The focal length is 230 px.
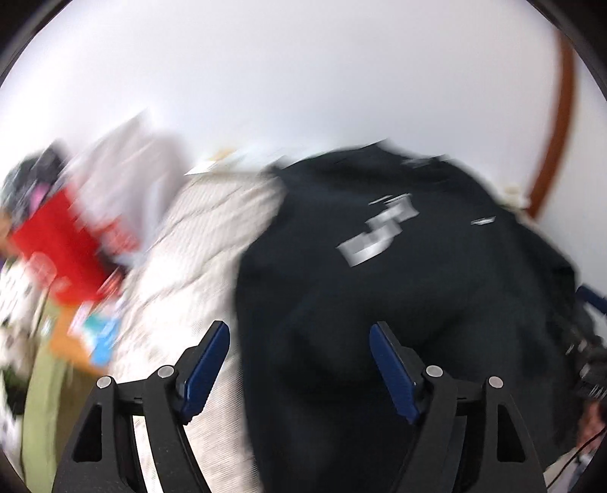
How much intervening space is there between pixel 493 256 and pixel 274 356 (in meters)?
0.330

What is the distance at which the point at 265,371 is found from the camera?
0.559 feet

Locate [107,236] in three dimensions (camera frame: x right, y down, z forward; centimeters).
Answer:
(-39.1, -4.9, 36.0)

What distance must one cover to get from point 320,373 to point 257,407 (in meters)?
0.056

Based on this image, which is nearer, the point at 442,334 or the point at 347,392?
the point at 347,392

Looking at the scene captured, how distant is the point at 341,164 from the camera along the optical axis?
14.31 inches

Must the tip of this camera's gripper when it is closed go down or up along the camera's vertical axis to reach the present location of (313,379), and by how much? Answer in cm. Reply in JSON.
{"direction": "down", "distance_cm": 5.9}

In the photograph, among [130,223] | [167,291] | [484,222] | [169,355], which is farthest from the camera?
[130,223]

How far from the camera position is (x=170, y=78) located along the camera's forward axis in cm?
28.2

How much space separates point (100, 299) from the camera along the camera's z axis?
0.382 metres

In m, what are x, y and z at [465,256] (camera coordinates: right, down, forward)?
(0.222, -0.004, 0.251)

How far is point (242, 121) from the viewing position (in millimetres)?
366

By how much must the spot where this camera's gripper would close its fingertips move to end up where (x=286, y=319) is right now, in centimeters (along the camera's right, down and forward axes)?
(-0.9, 1.7, 6.8)

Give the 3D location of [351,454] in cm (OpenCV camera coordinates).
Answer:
(3.9, 14.3, 12.4)

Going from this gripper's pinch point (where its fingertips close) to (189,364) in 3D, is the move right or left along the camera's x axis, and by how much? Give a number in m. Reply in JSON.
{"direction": "left", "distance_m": 0.040}

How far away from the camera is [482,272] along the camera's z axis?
9.24 inches

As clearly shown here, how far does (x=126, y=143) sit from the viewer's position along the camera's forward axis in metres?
0.286

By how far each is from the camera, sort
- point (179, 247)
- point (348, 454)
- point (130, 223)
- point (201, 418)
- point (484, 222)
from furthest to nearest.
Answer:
point (130, 223) > point (484, 222) > point (179, 247) > point (201, 418) > point (348, 454)

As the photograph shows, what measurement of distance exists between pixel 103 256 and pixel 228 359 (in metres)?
0.435

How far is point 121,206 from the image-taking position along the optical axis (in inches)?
12.94

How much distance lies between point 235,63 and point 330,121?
0.206 m

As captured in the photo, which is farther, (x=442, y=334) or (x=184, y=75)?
(x=184, y=75)

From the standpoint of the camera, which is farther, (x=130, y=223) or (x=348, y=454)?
(x=130, y=223)

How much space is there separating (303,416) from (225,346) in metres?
0.094

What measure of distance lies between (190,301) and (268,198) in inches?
7.85

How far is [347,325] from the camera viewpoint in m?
0.191

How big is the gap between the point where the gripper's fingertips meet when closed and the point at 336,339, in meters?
0.069
